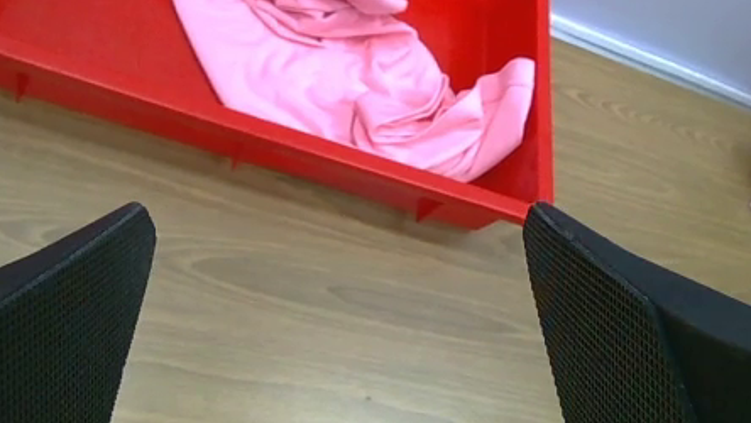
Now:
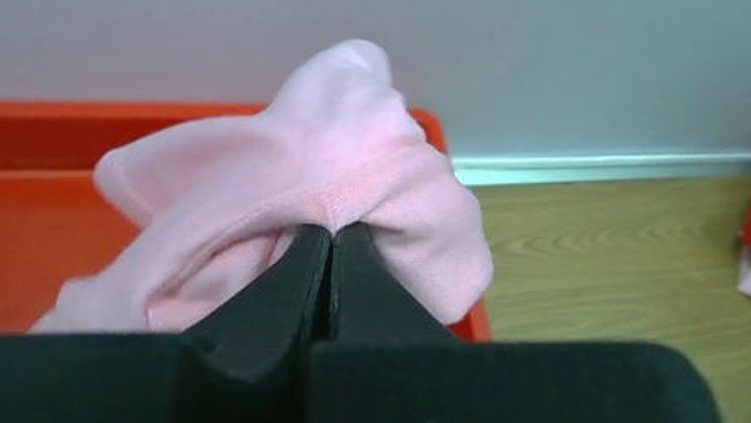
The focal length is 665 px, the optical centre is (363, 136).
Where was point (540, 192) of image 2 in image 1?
[602, 61]
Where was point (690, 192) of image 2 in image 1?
[730, 116]
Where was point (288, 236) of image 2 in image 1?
moved
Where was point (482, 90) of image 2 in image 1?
out of view
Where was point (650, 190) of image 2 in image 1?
[696, 100]
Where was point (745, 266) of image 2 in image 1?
out of view
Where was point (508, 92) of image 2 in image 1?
out of view
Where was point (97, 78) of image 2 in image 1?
out of view
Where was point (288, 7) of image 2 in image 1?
out of view
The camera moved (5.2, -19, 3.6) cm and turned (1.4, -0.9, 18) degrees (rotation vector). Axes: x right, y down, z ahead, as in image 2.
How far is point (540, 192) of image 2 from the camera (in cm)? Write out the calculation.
Same point in image 1: (602, 61)
Lens distortion: small
Without the rotation = (602, 61) rotated by (-1.4, 0.9, -18) degrees = (580, 5)
Parallax in y = 5 − 192 = -187 px
Pixels from centre = 5 − 136 = -131 px
Depth = (focal length × move down − pixels from centre × move ahead) ÷ parallax = (665 × (-19) − (-131) × 3.6) ÷ (-187) = (-12635 − (-471.6)) ÷ (-187) = -12163.4 ÷ (-187) = 65.0 cm
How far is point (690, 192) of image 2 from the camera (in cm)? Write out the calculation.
Same point in image 1: (730, 116)
Lens distortion: small
Without the rotation = (730, 116) rotated by (-1.4, 0.9, -18) degrees = (721, 17)
Parallax in y = 17 − 192 = -175 px
Pixels from centre = 17 − 136 = -119 px
Depth = (focal length × move down − pixels from centre × move ahead) ÷ parallax = (665 × (-19) − (-119) × 3.6) ÷ (-175) = (-12635 − (-428.4)) ÷ (-175) = -12206.6 ÷ (-175) = 69.8 cm
